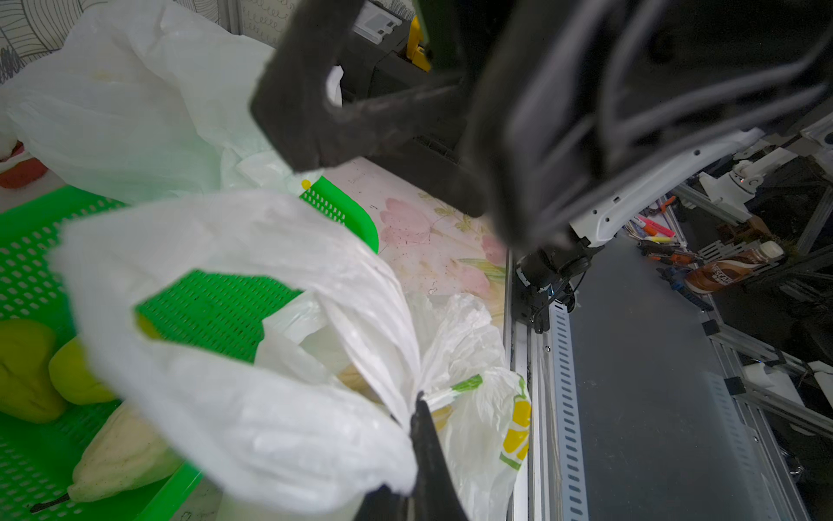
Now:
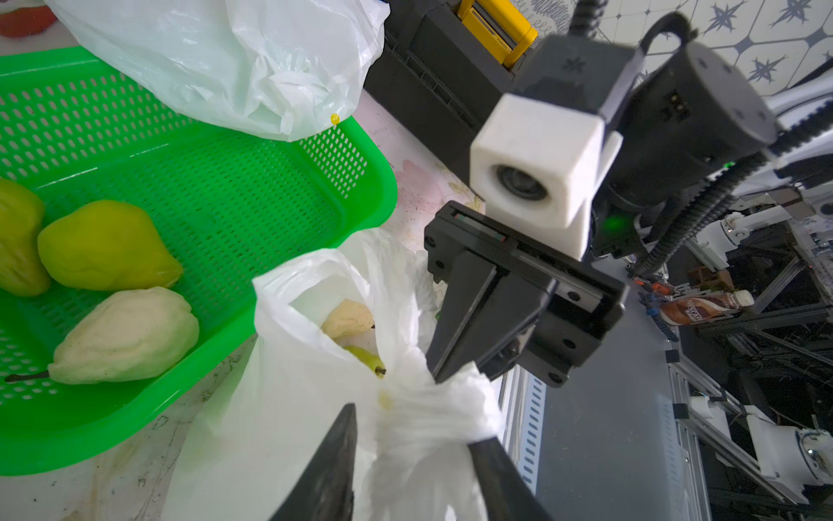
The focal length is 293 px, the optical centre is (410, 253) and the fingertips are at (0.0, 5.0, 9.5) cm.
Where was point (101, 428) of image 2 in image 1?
out of view
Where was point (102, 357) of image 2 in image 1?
[115, 469]
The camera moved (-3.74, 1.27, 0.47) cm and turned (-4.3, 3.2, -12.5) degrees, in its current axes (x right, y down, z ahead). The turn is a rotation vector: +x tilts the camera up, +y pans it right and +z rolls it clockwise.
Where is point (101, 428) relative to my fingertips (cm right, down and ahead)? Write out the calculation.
Match in image 1: out of view, so can't triangulate
Depth by eye: about 17.9 cm
Right of the camera: about -19.0 cm
Down from the camera: about 10.1 cm
From the fingertips = (right, down, depth) - fingertips = (-19.0, 10.1, 17.9) - (0.0, 5.0, 9.5) = (-19.0, 5.1, 8.4) cm
Is that point where the fingertips would close? no
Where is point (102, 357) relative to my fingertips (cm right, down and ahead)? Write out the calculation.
Match in image 1: (115, 469)
Lens distortion: small
Corrected for the turn = (115, 469) rotated by (4.3, -3.2, 12.5) degrees = (55, 379)
Disparity in x = 55 - 102 = -47 px
Pixels from centre = 55 - 410 = -355 px
Depth = (focal length * move right - pixels from centre * move ahead) / disparity = (293 * (-3.74) - (-355) * 0.47) / (-47) = (-1095.82 - (-166.85)) / (-47) = -928.97 / (-47) = 19.8 cm
Right of the camera: about -20.9 cm
Down from the camera: about 6.6 cm
From the fingertips = (right, down, depth) - fingertips = (-20.9, 6.6, 19.8) - (0.0, 5.0, 9.5) = (-20.9, 1.6, 10.3) cm
Is that point where the fingertips would close? no
